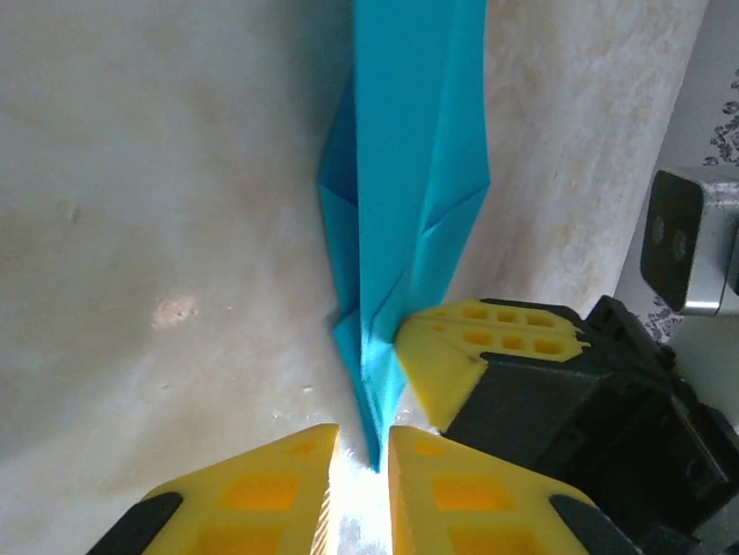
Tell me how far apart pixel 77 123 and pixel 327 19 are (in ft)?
0.204

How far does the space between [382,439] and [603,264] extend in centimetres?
35.5

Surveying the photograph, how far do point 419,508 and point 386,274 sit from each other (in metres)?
0.097

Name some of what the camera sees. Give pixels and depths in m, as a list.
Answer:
- paper [410,174]: 0.146 m

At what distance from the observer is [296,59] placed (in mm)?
105

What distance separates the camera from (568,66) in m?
0.227

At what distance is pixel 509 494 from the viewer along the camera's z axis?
0.216 ft

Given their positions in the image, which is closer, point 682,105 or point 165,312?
point 165,312

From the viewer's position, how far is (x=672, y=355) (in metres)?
0.166

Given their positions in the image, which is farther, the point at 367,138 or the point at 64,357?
the point at 367,138

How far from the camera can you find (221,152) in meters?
0.098

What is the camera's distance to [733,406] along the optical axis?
0.143 metres

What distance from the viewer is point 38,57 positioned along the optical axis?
0.069 m

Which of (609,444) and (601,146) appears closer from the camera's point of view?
(609,444)

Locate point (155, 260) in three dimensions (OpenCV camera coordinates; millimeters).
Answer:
(-43, -4, 94)

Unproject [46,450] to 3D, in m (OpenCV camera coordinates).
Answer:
(-0.063, 0.033, 0.089)

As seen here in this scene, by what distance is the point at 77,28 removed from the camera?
7.2 cm

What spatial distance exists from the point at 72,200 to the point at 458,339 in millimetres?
119
